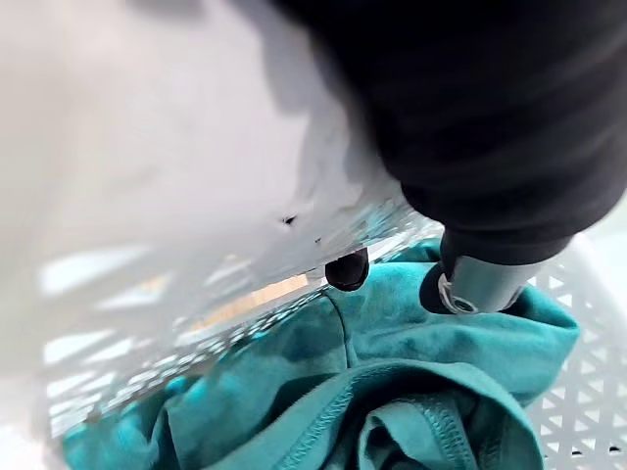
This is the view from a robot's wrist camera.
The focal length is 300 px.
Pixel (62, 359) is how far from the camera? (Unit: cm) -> I'd estimate 6.1 centimeters.
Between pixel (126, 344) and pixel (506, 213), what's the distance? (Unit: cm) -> Best guess: 9.1 centimeters.
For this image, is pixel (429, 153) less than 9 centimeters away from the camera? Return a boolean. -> True
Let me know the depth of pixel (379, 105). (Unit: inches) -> Somewhere near 2.1 inches.
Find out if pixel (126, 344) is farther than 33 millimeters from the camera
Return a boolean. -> True
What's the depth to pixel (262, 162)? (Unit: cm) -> 4.9 centimeters, roughly.
